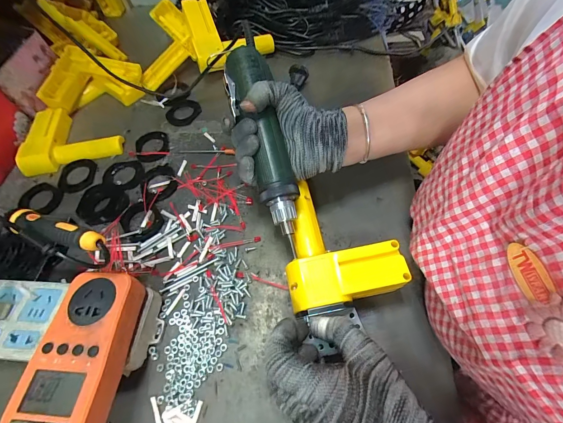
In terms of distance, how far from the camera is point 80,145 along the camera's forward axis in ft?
1.47

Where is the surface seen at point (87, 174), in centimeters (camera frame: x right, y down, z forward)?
(-28.3, -5.4, 42.8)

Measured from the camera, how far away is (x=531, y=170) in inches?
7.07

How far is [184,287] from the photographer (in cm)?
33.3

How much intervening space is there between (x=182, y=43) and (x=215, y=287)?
1.450 ft

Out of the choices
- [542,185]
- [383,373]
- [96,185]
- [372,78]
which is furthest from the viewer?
[372,78]

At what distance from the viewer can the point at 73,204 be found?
0.41m

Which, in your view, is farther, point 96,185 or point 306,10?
point 306,10

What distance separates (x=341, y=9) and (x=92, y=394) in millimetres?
700

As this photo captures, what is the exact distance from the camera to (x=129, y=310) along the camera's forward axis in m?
0.26

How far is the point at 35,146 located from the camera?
0.44 metres

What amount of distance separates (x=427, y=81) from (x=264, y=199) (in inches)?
9.54

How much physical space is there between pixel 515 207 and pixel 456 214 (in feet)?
0.14

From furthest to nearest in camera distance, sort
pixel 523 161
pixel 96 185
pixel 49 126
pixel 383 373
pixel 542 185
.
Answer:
pixel 49 126 > pixel 96 185 > pixel 383 373 > pixel 523 161 > pixel 542 185

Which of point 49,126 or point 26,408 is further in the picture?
point 49,126

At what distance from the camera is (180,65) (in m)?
0.53

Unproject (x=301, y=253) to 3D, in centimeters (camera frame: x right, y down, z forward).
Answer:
(2.1, 4.4, 30.1)

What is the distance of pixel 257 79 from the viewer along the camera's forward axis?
1.070 ft

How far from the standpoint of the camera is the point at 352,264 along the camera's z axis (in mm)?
281

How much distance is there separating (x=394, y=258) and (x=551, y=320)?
128mm

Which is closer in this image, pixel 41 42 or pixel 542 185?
pixel 542 185

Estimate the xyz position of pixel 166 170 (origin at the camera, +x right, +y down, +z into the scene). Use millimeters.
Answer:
(-169, -60, 426)

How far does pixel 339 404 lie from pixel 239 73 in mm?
319
